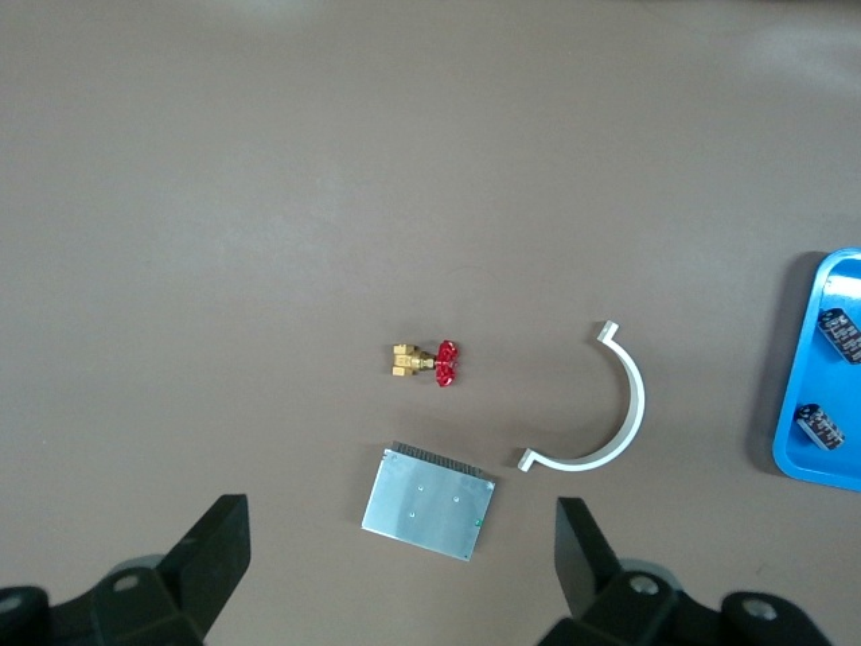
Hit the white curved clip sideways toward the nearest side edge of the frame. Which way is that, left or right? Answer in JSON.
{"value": "right"}
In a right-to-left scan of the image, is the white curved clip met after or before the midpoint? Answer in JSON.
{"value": "before"}
